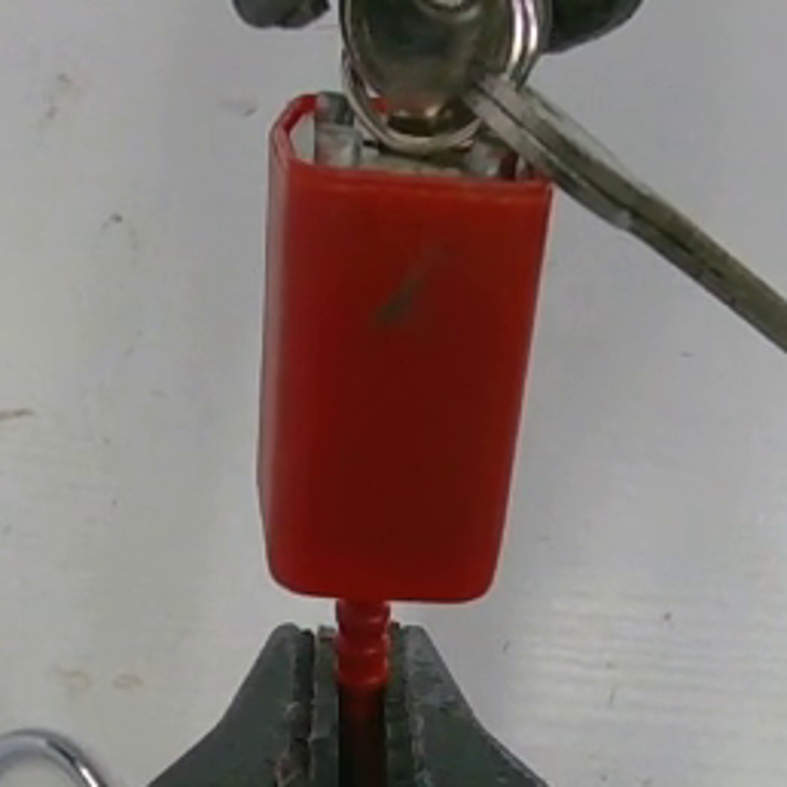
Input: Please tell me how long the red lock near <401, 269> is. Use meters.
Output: 0.031
